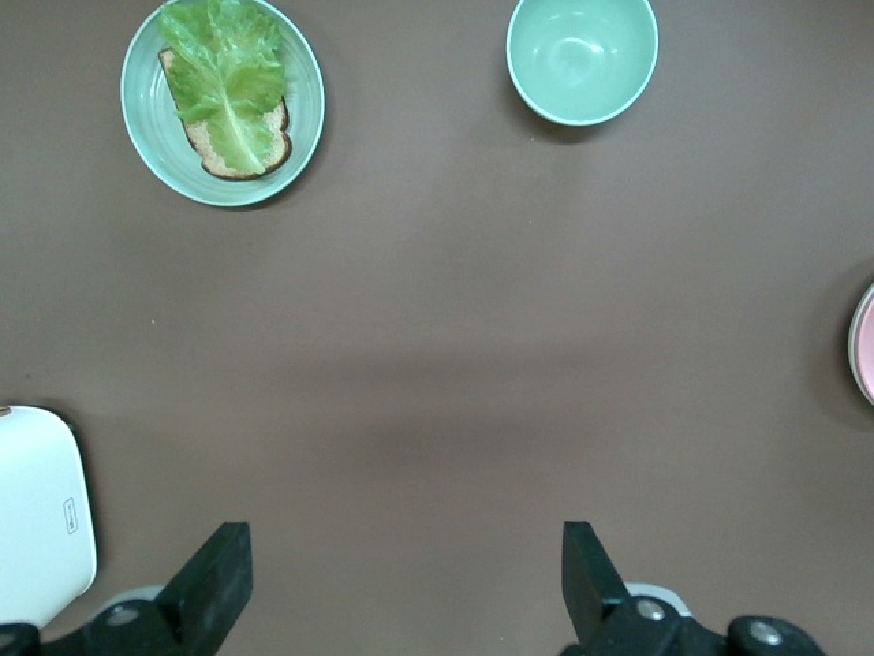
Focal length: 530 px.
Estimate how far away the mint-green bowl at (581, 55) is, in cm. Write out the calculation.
True span ≈ 13.1 cm
Edge pixels: (508, 62), (654, 62)
Span in the image = 654 - 508 = 146 px
Distance = focal length * true span / span in the image = 530 * 13.1 / 146 = 47.6 cm
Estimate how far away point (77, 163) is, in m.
0.543
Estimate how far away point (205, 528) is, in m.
0.610
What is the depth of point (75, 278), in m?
0.564
